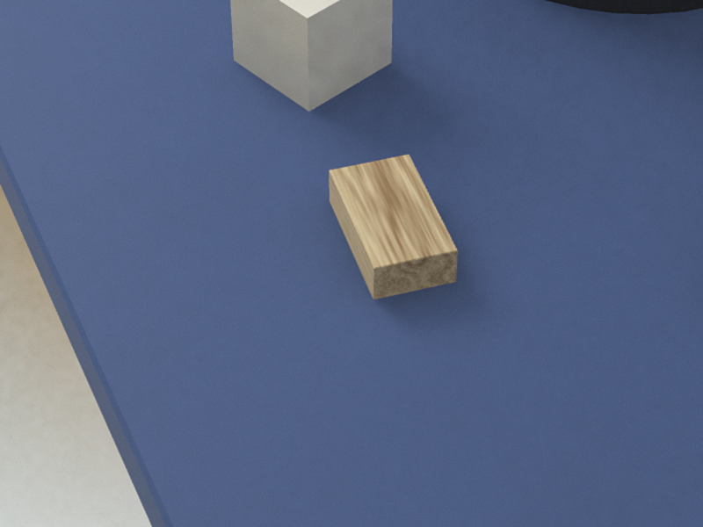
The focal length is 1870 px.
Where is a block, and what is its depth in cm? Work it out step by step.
Position in the image: (392, 227)
Edges: (349, 245), (435, 207)
Apparent span = √((435 − 349)² + (245 − 207)²) = 94 px
Real span ≈ 3.9 cm
Depth = focal length × real span / apparent span = 1870 × 3.9 / 94 = 77.6 cm
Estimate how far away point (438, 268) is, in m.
0.755
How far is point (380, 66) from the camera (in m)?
0.864
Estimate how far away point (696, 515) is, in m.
0.677
